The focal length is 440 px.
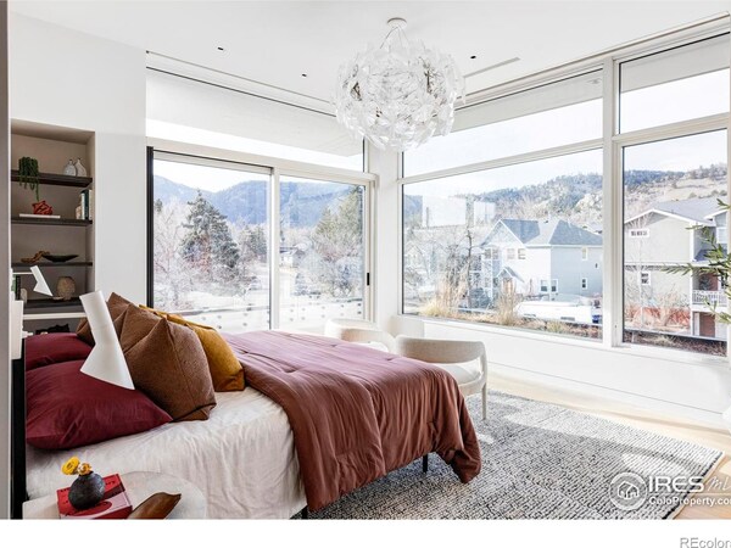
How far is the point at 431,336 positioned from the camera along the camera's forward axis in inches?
207

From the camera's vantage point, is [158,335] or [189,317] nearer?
[158,335]

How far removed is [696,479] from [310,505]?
2.17m

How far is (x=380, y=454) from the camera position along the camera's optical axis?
6.60 feet

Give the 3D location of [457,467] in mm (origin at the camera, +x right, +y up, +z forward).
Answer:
(500, -1048, 2362)

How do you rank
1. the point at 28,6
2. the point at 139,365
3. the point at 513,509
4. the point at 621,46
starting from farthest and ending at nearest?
the point at 621,46 → the point at 28,6 → the point at 513,509 → the point at 139,365

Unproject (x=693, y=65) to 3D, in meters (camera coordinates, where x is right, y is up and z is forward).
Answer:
(2.67, 1.70, 3.53)

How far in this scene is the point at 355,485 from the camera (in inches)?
75.6

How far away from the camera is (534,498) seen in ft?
7.13

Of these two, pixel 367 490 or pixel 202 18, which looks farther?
pixel 202 18

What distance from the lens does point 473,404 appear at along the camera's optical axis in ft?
11.9

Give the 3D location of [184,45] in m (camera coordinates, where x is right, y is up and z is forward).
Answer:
(-1.52, 1.92, 3.68)

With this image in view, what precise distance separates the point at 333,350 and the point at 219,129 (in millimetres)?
2866

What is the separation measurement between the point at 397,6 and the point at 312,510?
3202mm

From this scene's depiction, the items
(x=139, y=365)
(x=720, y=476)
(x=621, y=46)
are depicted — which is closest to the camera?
(x=139, y=365)

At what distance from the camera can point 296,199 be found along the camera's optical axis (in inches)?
199

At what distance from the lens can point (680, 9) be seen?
3.11m

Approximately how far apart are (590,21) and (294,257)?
11.5ft

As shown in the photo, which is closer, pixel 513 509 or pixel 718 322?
pixel 513 509

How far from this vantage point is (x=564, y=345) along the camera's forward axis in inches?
163

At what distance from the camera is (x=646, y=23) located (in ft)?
10.9

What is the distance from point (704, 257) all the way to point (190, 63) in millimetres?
4697

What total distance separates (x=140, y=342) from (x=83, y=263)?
2174mm
